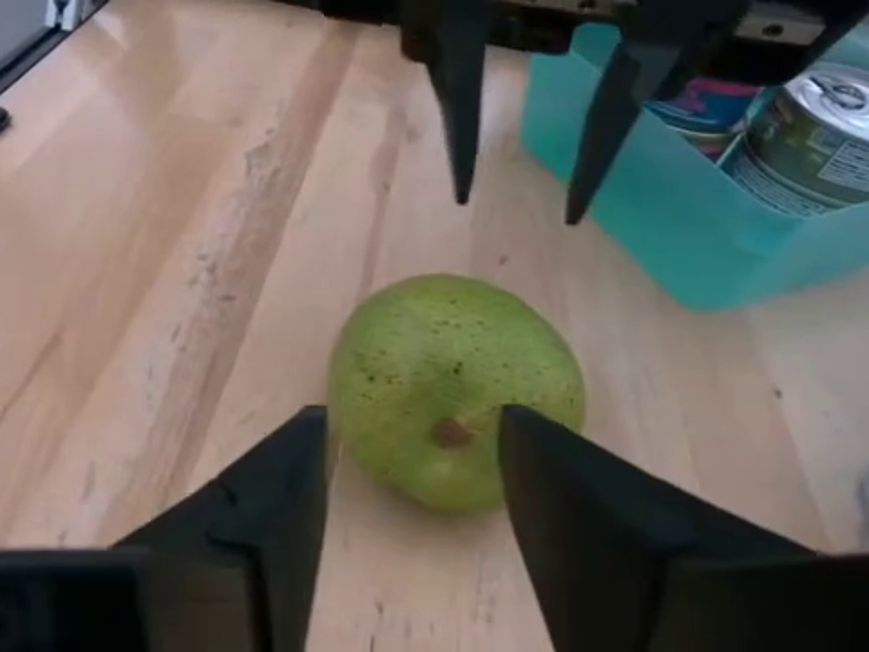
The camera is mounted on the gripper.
Operator: The gripper tips — how far from the yellow-green fruit? Round it.
Robot: 6 cm
